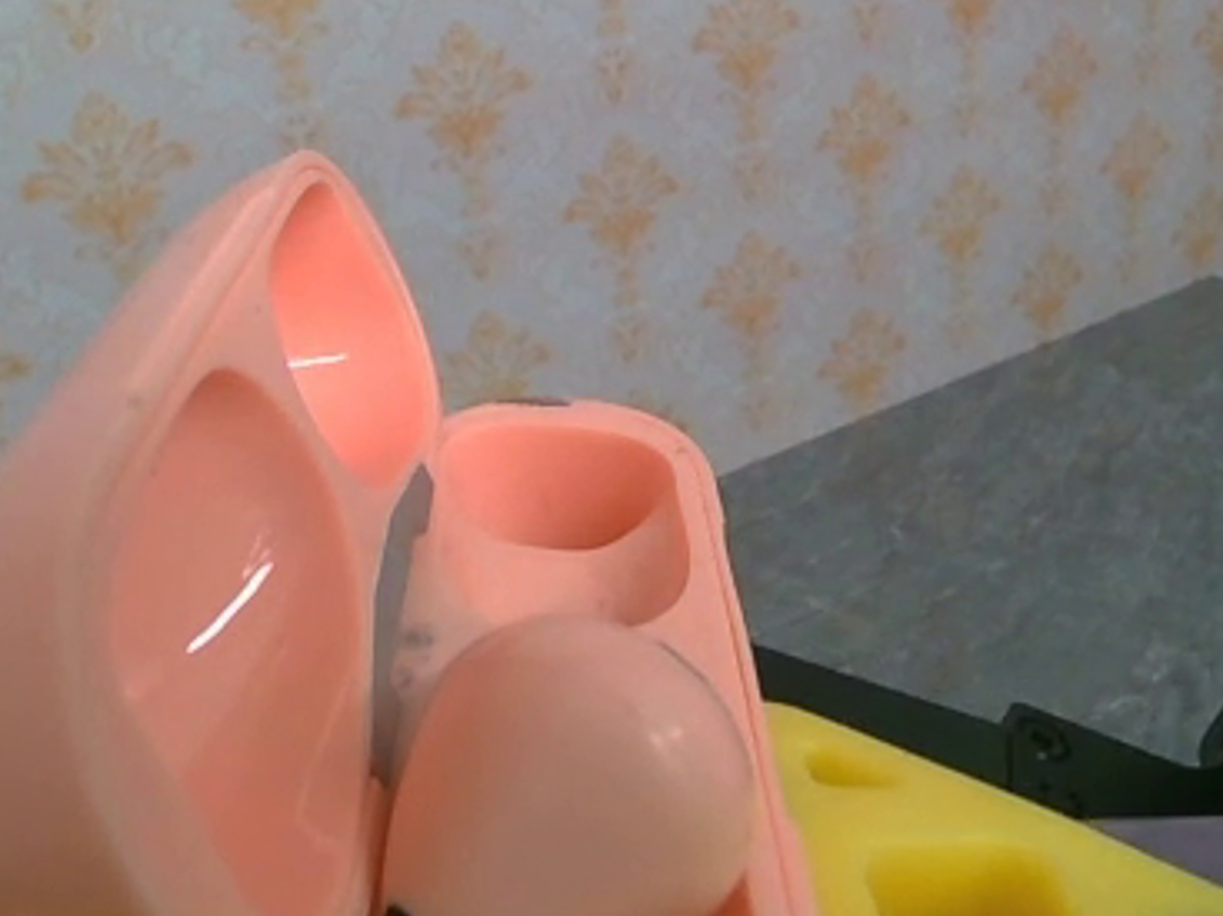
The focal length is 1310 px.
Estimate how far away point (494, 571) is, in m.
0.085
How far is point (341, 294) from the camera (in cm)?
8.9
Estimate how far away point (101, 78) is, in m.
0.454
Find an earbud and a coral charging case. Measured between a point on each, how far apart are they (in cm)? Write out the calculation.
Earbud: at (574, 814), depth ≈ 5.7 cm
Coral charging case: at (64, 837), depth ≈ 4.7 cm
Offset in the image plane ≈ 1.9 cm
Depth offset = 5.7 − 4.7 = 1.0 cm
Total distance = √(offset in the image plane² + depth offset²) = √(1.9² + 1.0²) = 2.1 cm
